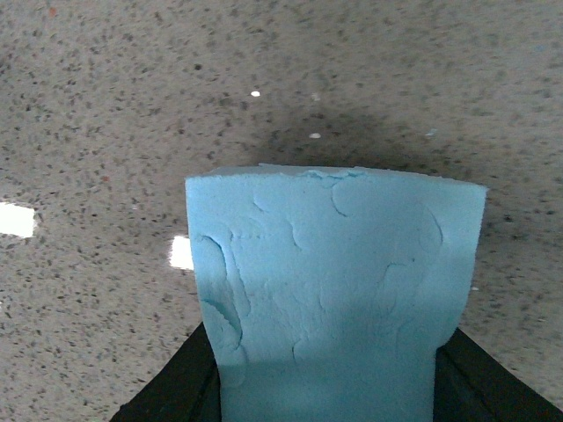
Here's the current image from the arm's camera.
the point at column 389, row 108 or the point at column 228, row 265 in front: point at column 228, row 265
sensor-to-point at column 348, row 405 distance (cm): 7.3
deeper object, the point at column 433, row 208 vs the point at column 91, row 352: point at column 91, row 352
